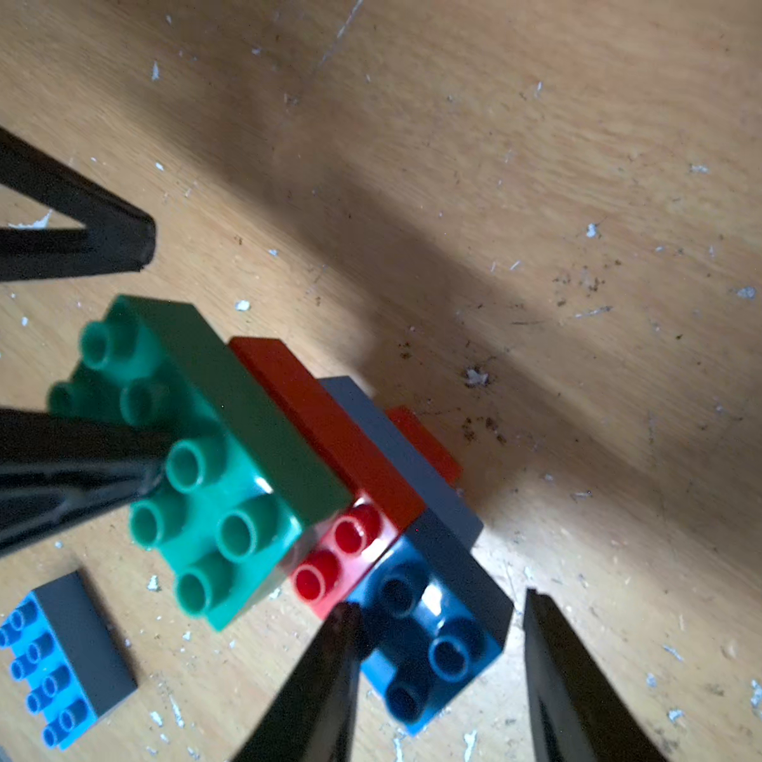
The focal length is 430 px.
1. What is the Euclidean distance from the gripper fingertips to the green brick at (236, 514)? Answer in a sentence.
The Euclidean distance from the gripper fingertips to the green brick at (236, 514) is 4.8 cm.
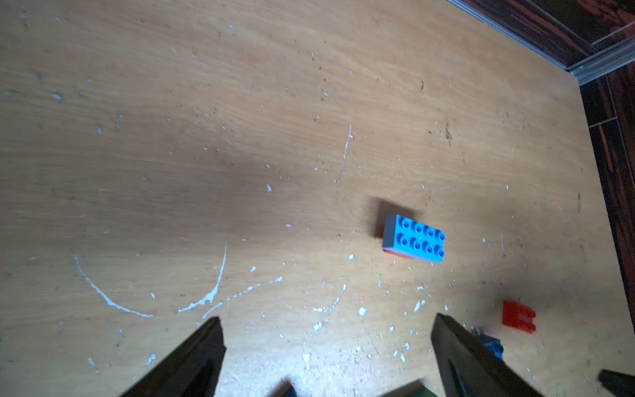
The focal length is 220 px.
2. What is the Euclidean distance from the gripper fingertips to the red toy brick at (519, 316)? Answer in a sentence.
The Euclidean distance from the gripper fingertips to the red toy brick at (519, 316) is 34.2 cm.
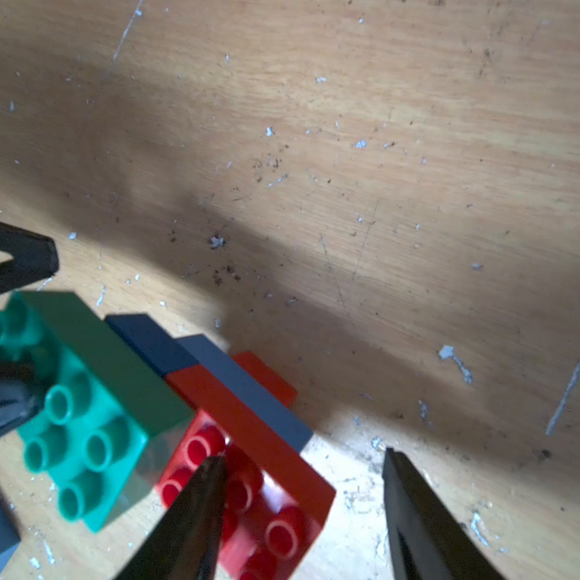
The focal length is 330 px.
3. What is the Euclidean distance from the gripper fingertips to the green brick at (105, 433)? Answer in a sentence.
The Euclidean distance from the gripper fingertips to the green brick at (105, 433) is 5.3 cm.
